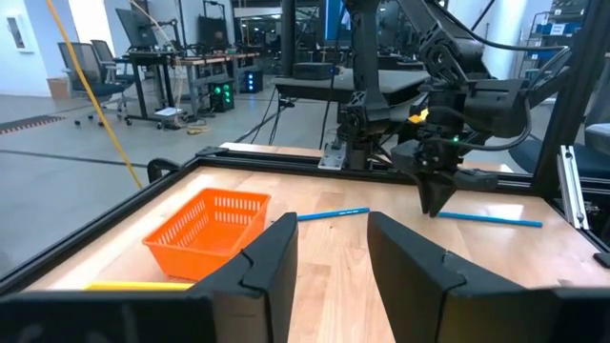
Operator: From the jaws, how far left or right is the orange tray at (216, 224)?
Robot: 155 mm left
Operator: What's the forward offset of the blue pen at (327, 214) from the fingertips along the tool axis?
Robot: 367 mm
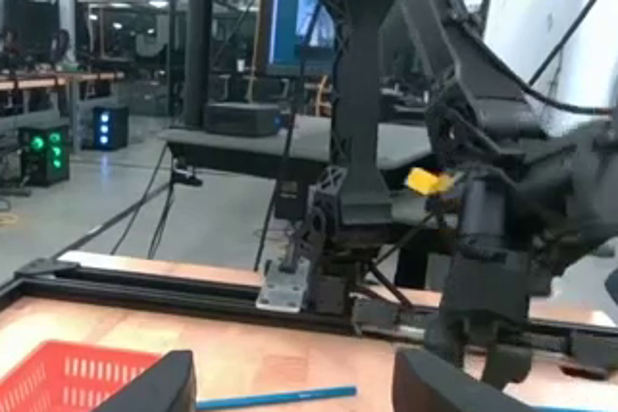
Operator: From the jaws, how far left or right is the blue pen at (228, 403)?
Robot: 25 mm left
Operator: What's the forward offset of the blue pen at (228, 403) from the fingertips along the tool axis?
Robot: 370 mm
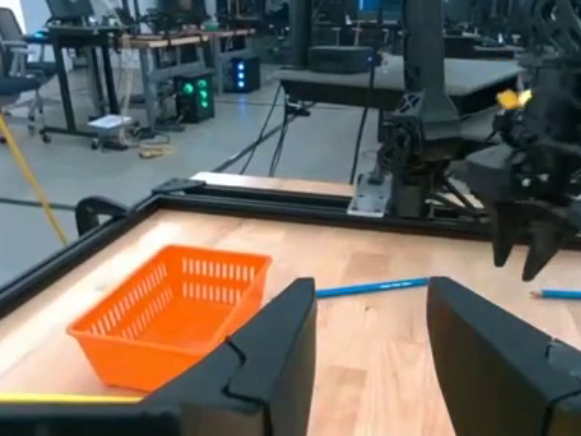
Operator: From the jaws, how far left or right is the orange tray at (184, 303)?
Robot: 158 mm left
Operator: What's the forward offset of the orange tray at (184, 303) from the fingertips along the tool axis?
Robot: 332 mm
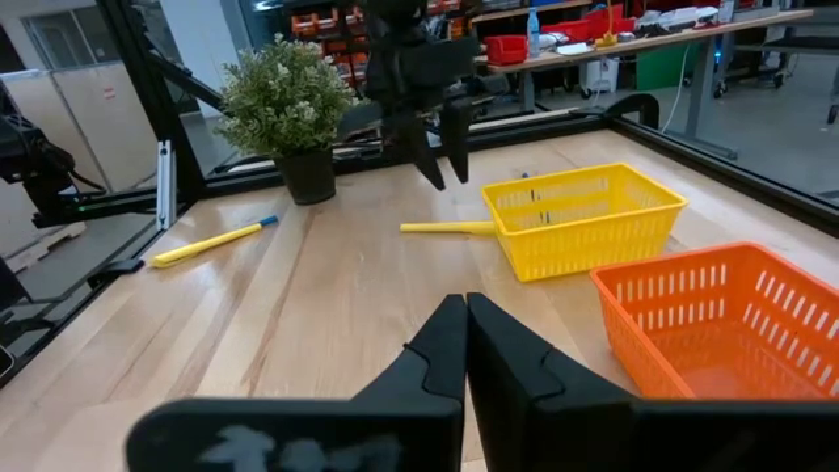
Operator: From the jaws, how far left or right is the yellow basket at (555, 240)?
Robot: 97 mm right
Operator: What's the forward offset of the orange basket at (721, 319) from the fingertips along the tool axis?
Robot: 153 mm
